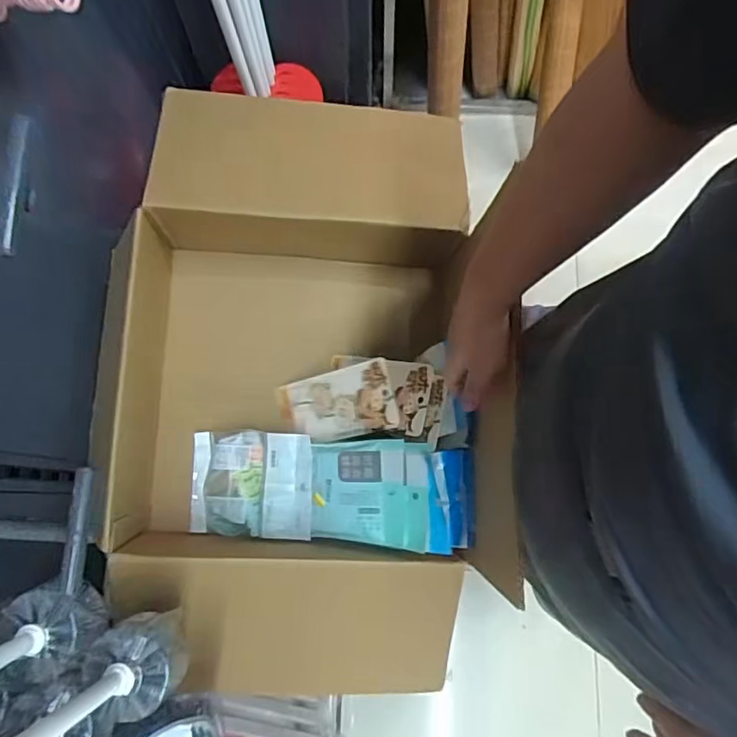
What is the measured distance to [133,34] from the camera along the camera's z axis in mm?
1009

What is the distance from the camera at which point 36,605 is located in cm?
56.6

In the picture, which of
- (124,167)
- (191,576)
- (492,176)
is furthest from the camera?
(492,176)

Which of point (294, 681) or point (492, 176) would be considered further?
point (492, 176)

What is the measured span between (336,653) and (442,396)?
0.371 metres

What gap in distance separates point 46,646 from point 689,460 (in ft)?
1.923

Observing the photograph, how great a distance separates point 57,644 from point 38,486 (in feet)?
0.880

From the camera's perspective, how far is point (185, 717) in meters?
0.593

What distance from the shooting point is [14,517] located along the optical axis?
0.720 metres

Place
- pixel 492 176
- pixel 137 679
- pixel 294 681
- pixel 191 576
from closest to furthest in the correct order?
pixel 137 679 → pixel 191 576 → pixel 294 681 → pixel 492 176

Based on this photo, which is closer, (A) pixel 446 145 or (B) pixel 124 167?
(A) pixel 446 145

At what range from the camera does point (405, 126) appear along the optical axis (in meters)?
0.859

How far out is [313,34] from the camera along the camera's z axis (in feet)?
3.734

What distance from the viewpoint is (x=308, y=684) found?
0.757 metres

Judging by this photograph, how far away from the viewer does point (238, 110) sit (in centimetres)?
80.1

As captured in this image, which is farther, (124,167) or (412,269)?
(124,167)

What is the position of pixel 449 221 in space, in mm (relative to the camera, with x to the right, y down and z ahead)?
(112, -204, 777)

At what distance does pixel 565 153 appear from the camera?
15.68 inches

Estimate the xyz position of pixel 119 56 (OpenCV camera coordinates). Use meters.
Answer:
(-0.454, -0.568, 1.020)

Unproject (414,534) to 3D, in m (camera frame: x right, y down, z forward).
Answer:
(0.059, 0.212, 0.715)

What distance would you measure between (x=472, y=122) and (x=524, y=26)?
0.244 meters

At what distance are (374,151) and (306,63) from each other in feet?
1.630

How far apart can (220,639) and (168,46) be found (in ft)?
3.420
